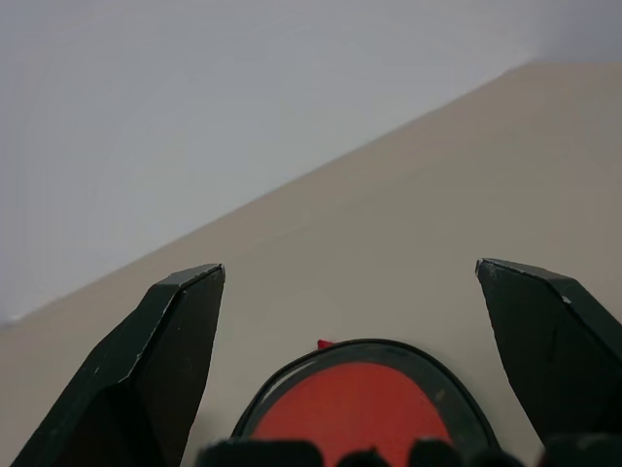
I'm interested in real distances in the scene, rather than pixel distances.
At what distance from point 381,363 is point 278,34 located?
0.490 m

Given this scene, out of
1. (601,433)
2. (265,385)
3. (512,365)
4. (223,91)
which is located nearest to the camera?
(601,433)

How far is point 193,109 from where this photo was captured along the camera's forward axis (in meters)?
0.582

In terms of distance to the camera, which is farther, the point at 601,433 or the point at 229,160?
the point at 229,160

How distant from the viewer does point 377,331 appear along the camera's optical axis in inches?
10.75

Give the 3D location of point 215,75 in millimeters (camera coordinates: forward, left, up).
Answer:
(562, 134, 232)

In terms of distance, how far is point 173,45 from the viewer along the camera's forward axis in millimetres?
536

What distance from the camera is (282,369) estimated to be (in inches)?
10.42

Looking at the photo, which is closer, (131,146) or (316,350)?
(316,350)

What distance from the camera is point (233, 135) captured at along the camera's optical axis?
607mm

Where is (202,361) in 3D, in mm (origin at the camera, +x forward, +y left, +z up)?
(84, 23, -28)

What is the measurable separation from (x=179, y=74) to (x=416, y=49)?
35.7 cm

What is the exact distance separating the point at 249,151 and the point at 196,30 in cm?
18.6

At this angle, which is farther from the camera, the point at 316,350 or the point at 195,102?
the point at 195,102

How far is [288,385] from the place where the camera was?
0.808ft

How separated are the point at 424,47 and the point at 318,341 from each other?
19.48 inches

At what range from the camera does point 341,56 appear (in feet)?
1.872

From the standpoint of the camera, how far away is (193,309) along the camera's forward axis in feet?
0.260

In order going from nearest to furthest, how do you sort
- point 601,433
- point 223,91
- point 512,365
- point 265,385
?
point 601,433
point 512,365
point 265,385
point 223,91

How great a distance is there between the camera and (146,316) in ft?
0.221

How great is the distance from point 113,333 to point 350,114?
59.5 cm

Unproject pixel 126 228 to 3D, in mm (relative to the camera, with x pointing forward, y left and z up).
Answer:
(665, 313, 9)
